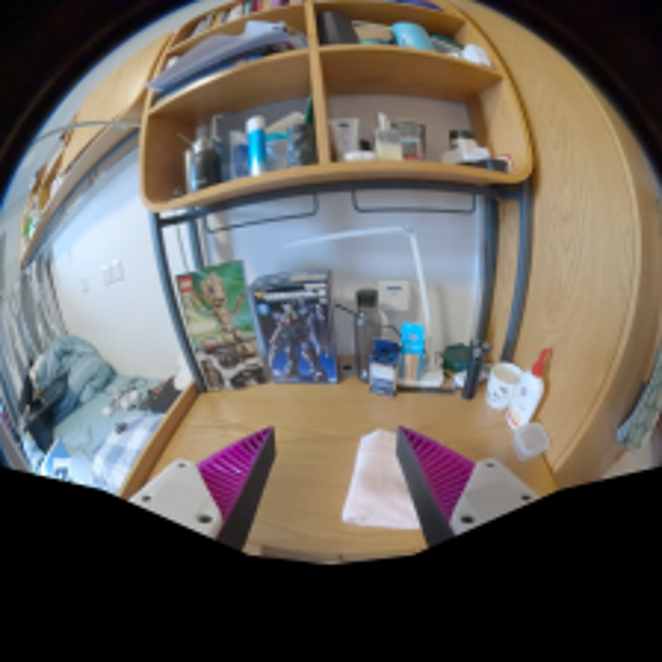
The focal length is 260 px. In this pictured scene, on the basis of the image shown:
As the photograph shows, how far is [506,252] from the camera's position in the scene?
1.848 feet

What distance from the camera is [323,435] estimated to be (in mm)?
558

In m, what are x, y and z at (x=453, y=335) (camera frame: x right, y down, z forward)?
(0.412, 0.018, 0.807)

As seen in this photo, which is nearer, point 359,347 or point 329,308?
point 329,308

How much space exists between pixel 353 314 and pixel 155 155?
0.712 meters

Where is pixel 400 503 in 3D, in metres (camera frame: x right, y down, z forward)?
(0.114, 0.288, 0.345)

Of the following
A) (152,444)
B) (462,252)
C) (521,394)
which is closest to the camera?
(521,394)

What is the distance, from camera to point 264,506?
393 mm

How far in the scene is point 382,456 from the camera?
1.478 feet

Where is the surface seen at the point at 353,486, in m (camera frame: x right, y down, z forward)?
(0.037, 0.269, 0.387)

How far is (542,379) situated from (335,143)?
64.1 cm

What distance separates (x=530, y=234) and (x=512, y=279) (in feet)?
0.521

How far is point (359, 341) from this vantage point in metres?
0.677

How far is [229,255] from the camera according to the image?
763 millimetres

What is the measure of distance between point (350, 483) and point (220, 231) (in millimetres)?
781

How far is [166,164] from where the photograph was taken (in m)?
0.454

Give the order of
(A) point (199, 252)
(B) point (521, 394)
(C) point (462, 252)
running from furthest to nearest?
(A) point (199, 252) → (C) point (462, 252) → (B) point (521, 394)

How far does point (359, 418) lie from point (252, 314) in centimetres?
37.0

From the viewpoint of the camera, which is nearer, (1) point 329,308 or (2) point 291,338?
(1) point 329,308

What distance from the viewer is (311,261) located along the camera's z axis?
2.459 feet

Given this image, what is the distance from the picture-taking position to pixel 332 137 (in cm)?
39.7

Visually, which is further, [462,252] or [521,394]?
[462,252]

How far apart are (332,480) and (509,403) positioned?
0.449 metres
